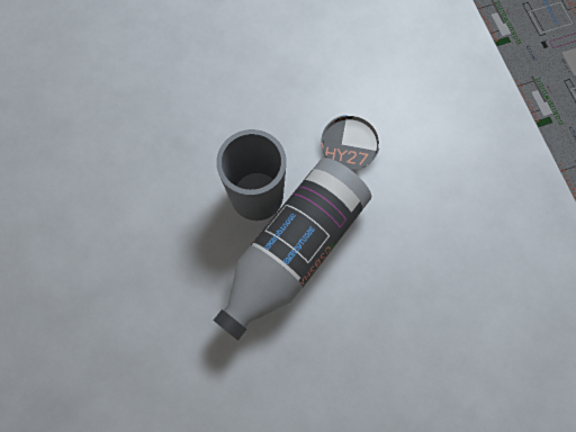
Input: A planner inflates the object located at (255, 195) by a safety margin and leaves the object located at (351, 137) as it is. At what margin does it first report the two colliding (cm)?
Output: 6
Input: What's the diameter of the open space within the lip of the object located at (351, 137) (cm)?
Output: 6
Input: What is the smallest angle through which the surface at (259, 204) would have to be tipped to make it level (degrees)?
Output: 88
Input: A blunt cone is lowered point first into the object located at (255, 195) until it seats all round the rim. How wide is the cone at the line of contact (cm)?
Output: 5
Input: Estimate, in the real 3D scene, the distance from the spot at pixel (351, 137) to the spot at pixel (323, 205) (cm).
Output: 12
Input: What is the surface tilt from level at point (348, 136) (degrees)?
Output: 0
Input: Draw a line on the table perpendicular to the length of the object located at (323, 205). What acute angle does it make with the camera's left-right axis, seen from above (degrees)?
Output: 38
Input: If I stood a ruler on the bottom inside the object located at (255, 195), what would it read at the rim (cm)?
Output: 9
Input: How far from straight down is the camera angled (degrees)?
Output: 16
